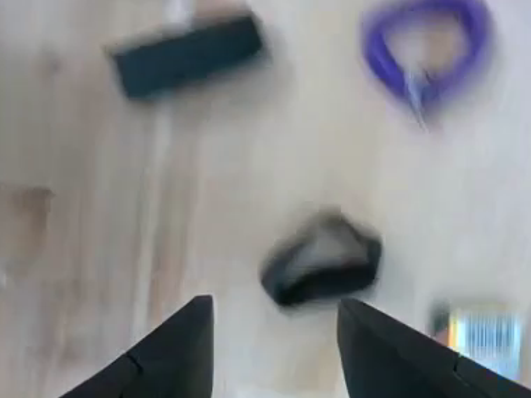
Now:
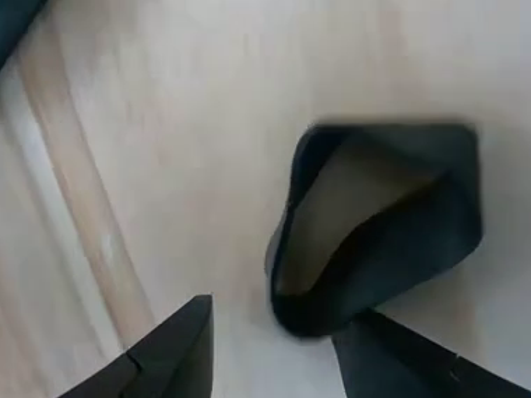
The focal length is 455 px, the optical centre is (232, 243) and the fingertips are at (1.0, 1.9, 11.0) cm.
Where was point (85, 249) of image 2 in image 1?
[160, 216]
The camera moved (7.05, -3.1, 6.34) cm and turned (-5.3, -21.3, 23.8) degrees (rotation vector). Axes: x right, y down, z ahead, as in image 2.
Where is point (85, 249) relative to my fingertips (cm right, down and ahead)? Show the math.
Same point in image 1: (160, 216)
Lens distortion: small
Without the rotation = (160, 216) rotated by (5.3, 21.3, -23.8) degrees = (313, 170)
Disparity in x = 313 − 85 = 228 px
Pixels from centre = 313 − 232 = 81 px
Depth = (focal length × move right − pixels from centre × move ahead) ÷ disparity = (455 × 7.05 − 81 × 6.34) ÷ 228 = (3207.75 − 513.54) ÷ 228 = 2694.21 ÷ 228 = 11.8 cm
Right of the camera = (x − centre x) × depth ÷ focal length = (85 − 232) × 11.8 ÷ 455 = -3.8 cm
Down from the camera = (y − centre y) × depth ÷ focal length = (249 − 243) × 11.8 ÷ 455 = 0.2 cm
Offset = (right, down, depth) − fingertips = (-3.8, 0.2, 11.8) − (1.0, 1.9, 11.0) = (-4.8, -1.7, 0.8) cm
Would closing now pinch that exact spot? maybe
